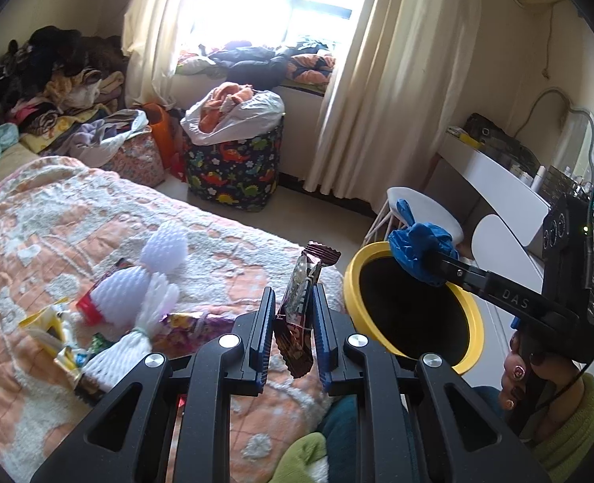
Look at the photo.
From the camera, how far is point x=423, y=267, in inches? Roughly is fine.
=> 7in
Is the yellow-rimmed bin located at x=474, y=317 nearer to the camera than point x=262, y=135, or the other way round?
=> The yellow-rimmed bin located at x=474, y=317
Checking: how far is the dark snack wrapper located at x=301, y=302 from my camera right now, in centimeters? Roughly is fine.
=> 11cm
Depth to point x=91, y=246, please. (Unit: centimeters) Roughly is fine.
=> 26cm
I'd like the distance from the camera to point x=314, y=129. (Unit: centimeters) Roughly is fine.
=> 128cm
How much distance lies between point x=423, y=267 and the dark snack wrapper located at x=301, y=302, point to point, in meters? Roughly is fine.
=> 0.13m
